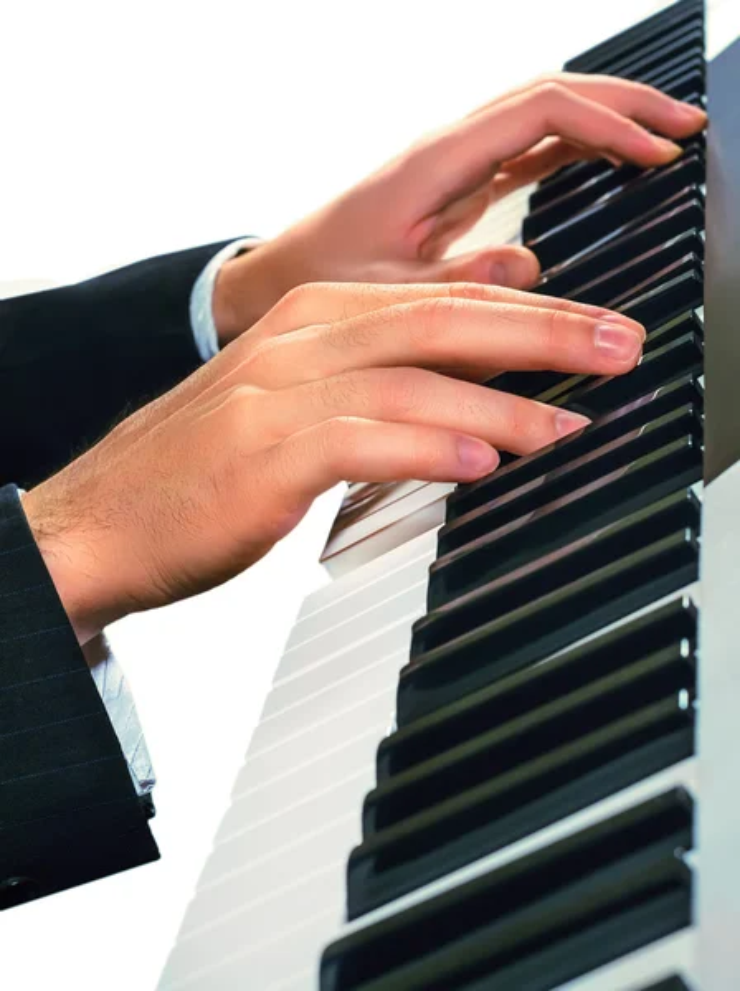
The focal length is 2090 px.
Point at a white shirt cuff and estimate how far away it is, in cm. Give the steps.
Location: (207, 298)
Opposite edges: (200, 355), (232, 241)
Apparent span = √((232 − 200)² + (355 − 241)²) = 118 px
Actual span ≈ 5.5 cm
Depth = focal length × actual span / apparent span = 2090 × 5.5 / 118 = 97.4 cm
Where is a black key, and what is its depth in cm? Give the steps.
Location: (532, 900)
Opposite edges: (321, 990), (691, 844)
Apparent span = √((691 − 321)² + (990 − 844)²) = 398 px
Actual span ≈ 8.9 cm
Depth = focal length × actual span / apparent span = 2090 × 8.9 / 398 = 46.7 cm
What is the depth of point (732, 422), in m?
0.556
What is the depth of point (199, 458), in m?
0.649
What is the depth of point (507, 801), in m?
0.488
